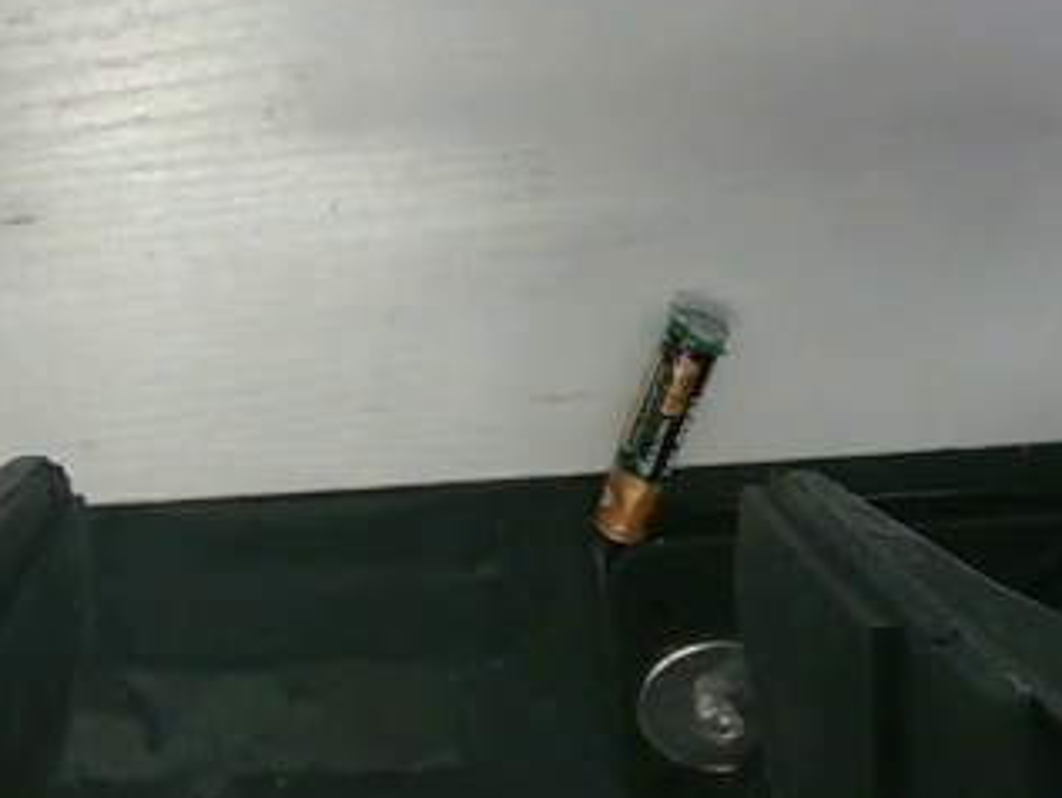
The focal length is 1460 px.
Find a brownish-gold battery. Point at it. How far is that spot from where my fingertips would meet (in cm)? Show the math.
Where the fingertips would meet: at (409, 481), depth ≈ 14.9 cm
Brownish-gold battery: at (691, 347), depth ≈ 24.2 cm
Forward = object depth - fingertip depth = 24.2 - 14.9 = 9.3 cm
Right of the fingertips ≈ 4.5 cm
Down from the fingertips ≈ -1.1 cm
Distance = sqrt(forward^2 + right^2 + down^2) = sqrt(9.3^2 + 4.5^2 + (-1.1)^2) = 10.4 cm
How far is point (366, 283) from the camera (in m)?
0.247
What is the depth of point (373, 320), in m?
0.250
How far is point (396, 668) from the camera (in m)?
0.280
